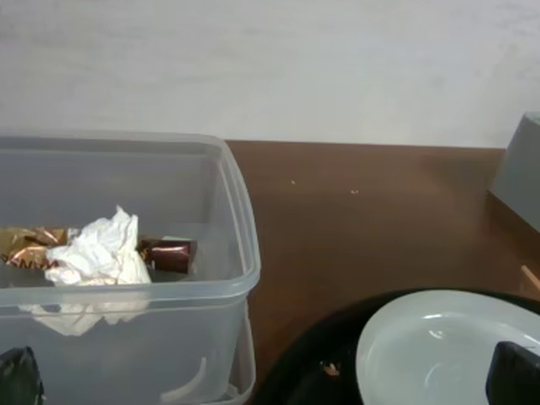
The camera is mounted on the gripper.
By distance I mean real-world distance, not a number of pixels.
line length the point at (x=76, y=39) to the point at (x=310, y=60): 28.7 cm
line length the point at (x=24, y=354) to the point at (x=444, y=144): 70.7 cm
line length the point at (x=422, y=152) to the point at (x=110, y=354): 57.2 cm
